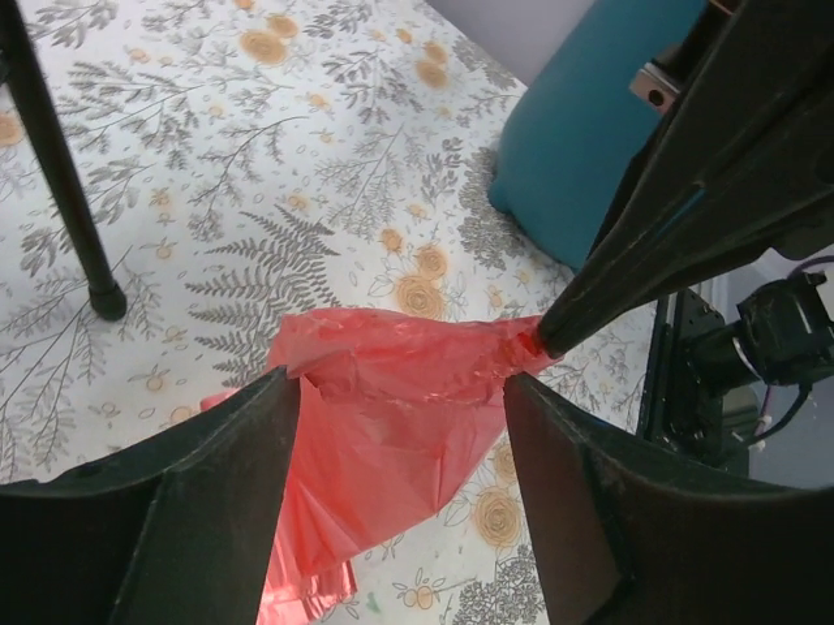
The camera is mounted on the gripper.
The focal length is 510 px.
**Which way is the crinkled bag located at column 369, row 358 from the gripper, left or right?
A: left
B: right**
A: left

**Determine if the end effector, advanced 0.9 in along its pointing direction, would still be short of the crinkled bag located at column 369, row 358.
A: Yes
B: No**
B: No

